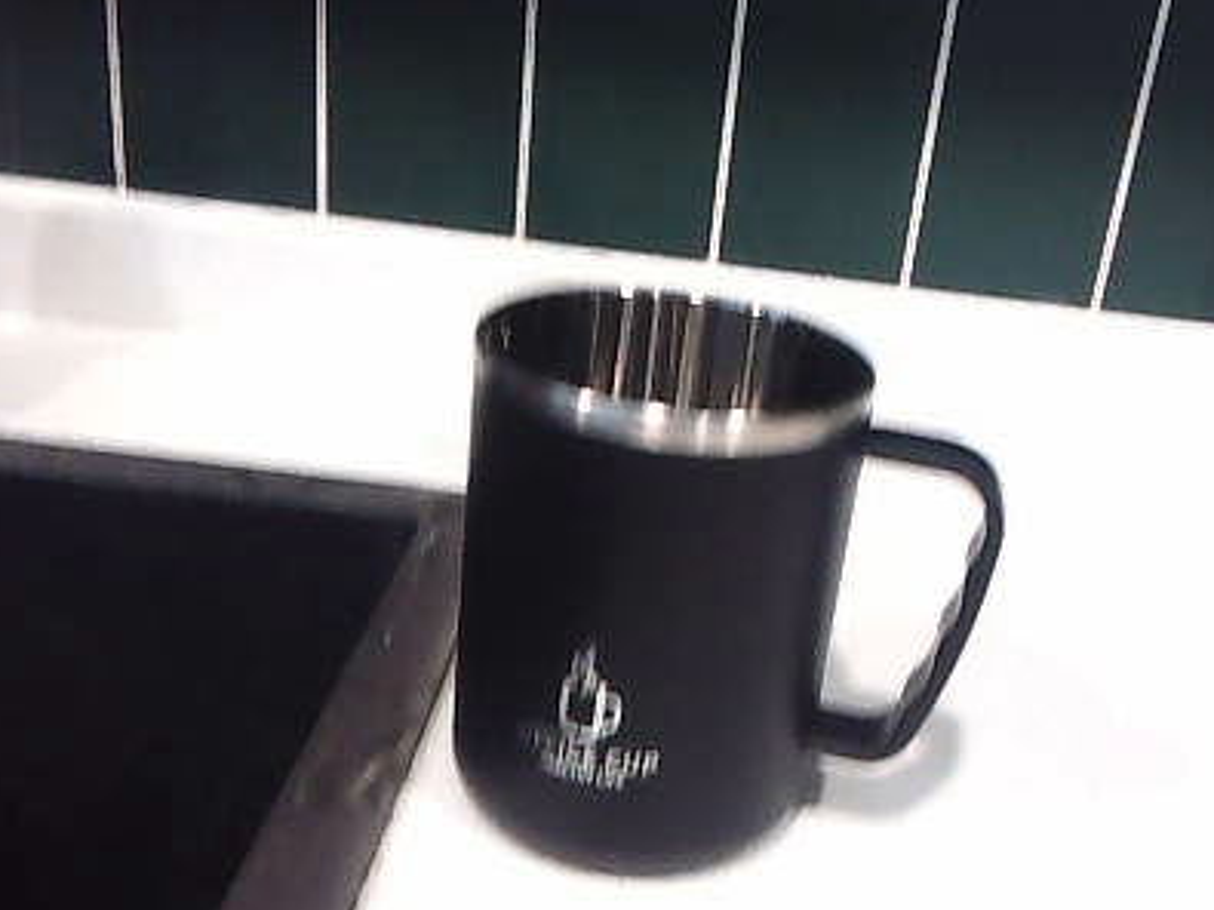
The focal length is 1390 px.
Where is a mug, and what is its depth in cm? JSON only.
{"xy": [668, 453], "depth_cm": 25.6}
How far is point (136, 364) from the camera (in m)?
0.531
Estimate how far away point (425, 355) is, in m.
0.559
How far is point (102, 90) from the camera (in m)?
0.537
